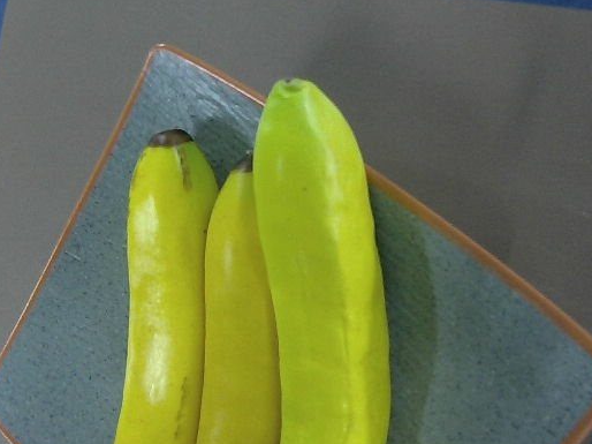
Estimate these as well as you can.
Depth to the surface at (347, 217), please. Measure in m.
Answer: 0.175
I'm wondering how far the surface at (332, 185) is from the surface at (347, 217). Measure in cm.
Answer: 1.2
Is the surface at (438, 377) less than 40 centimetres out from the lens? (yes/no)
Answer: yes
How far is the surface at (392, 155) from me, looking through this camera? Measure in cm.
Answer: 24.6
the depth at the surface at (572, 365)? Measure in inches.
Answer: 6.2
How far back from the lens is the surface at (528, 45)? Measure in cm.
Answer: 22.1
